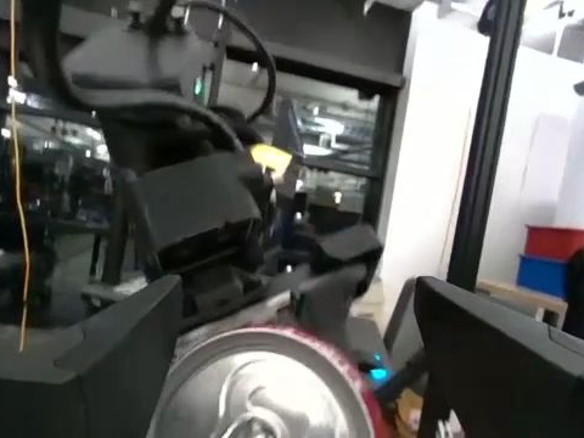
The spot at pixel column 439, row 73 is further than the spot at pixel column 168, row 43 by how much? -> 2.74 metres.
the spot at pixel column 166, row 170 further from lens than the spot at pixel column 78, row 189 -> No.
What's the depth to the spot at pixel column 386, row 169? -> 3.15 metres.
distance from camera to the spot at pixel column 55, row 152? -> 3.04 metres.
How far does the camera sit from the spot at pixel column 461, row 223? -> 0.62 metres.
